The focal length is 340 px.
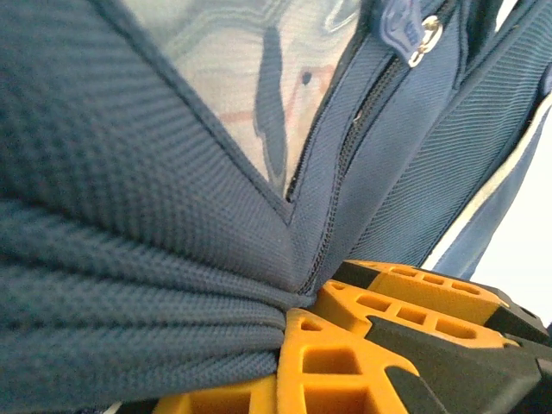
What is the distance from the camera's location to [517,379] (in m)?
0.070

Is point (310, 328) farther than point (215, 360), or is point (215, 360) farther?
point (310, 328)

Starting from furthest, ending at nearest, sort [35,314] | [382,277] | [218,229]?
[382,277], [218,229], [35,314]

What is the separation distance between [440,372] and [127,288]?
70 mm

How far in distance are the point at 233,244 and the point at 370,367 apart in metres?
0.035

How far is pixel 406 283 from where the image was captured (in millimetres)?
115

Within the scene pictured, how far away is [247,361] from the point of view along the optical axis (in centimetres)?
6.2

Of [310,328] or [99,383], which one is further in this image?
[310,328]

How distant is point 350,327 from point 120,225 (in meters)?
0.063

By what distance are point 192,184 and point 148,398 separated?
0.033m

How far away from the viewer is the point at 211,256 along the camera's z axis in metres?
0.061

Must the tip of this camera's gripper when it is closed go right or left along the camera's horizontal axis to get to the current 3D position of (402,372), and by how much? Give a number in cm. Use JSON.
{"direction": "right", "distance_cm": 2.2}

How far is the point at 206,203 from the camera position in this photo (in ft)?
0.192

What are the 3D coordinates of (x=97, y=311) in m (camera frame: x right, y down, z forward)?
(-0.024, 0.014, 0.045)

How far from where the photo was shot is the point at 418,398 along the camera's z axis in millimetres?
54

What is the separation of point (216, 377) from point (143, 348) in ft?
0.048

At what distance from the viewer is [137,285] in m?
0.051

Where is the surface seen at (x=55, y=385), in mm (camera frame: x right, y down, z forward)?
(-26, 21, 40)

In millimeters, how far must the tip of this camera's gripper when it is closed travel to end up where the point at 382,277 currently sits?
47

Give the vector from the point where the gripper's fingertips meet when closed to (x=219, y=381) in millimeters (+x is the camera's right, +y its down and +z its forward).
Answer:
(-11, -5, -36)

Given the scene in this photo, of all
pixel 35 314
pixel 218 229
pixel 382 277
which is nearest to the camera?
pixel 35 314

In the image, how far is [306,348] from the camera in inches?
2.79

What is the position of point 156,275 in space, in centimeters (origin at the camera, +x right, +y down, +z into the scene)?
(-1.8, 1.1, 5.2)

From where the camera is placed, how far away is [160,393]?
0.051 m

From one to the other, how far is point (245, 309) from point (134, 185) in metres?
0.033

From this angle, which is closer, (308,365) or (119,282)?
(119,282)

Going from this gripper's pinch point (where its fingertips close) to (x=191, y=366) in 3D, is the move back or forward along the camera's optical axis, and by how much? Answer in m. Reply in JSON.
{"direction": "back", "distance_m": 0.038}
